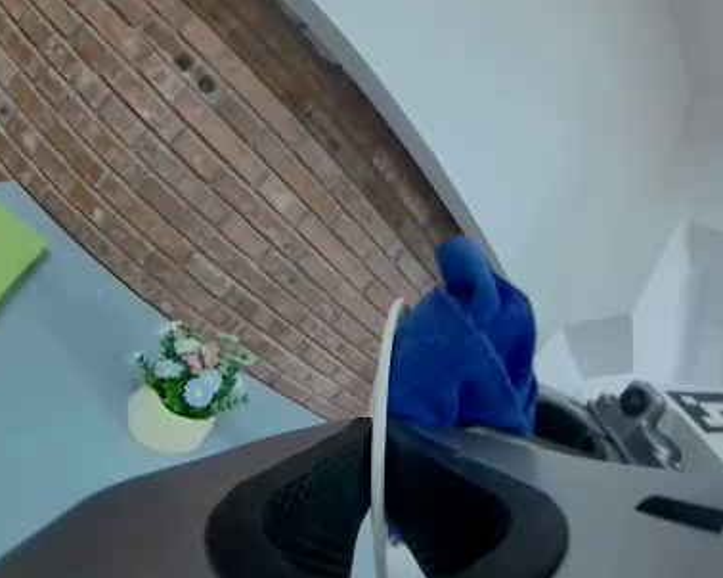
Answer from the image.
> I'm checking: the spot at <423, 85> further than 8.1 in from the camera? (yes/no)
yes
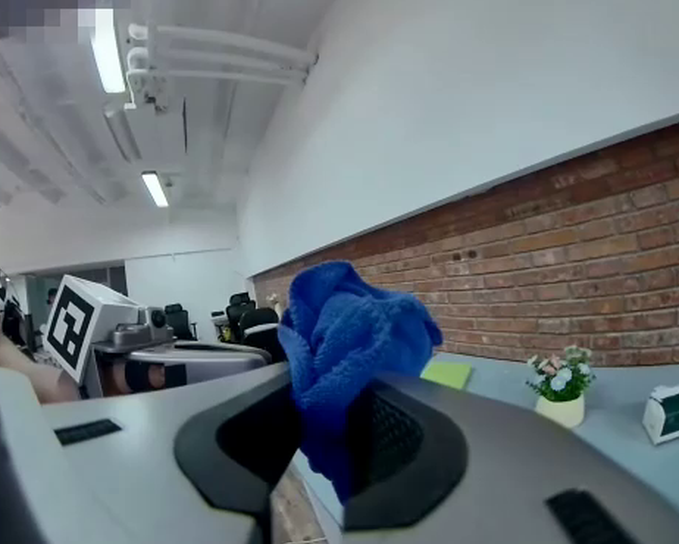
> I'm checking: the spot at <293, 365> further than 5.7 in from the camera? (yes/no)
no
